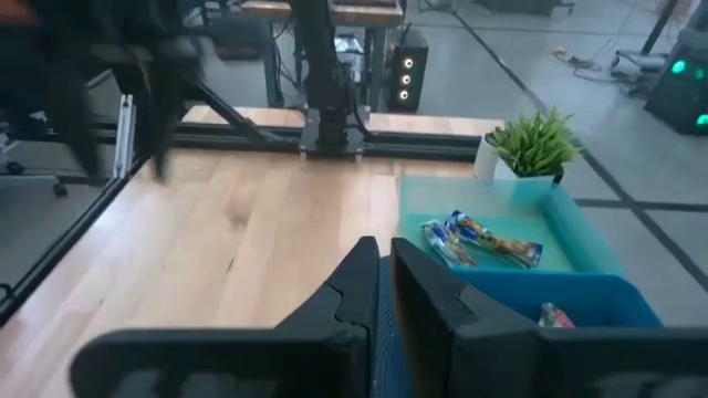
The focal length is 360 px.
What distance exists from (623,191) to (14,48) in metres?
2.920

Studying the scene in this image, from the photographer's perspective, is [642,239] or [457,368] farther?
[642,239]

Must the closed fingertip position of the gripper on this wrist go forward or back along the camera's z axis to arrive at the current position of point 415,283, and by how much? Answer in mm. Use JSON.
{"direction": "back", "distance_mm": 27}

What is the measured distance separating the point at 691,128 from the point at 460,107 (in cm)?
197.1

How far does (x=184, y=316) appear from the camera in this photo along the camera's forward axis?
16.93 inches

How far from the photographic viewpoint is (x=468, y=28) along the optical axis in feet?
17.377

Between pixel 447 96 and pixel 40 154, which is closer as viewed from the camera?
pixel 40 154

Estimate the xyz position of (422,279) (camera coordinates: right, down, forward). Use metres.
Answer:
(0.015, 0.018, 0.078)

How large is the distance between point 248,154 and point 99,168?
515mm

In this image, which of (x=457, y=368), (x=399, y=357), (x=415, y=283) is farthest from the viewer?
(x=399, y=357)

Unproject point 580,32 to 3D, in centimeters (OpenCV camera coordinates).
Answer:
(322.8, -233.6, 501.2)

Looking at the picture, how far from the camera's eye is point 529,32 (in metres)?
5.195

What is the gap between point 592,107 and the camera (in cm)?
346.1

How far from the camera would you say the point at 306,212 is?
59.4 centimetres

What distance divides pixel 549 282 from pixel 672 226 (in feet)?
7.665

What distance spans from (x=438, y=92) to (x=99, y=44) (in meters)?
3.605

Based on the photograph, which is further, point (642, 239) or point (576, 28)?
point (576, 28)

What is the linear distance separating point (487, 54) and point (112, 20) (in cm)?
511.4

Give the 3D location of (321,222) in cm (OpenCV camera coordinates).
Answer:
(-5.2, 4.2, 57.6)

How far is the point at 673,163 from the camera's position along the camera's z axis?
2.672m

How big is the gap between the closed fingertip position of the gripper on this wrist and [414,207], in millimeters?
502

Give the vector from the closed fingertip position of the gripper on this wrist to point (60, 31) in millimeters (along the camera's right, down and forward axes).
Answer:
(-169, -108, 81)

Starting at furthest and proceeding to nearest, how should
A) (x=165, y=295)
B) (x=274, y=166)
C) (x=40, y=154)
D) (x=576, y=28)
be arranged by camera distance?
(x=576, y=28)
(x=40, y=154)
(x=274, y=166)
(x=165, y=295)

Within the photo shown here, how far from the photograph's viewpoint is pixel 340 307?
0.064 meters

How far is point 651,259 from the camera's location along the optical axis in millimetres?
1855

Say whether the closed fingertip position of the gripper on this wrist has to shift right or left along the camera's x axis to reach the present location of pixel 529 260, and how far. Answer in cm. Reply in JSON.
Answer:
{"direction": "right", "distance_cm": 23.7}

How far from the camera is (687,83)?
3.125m
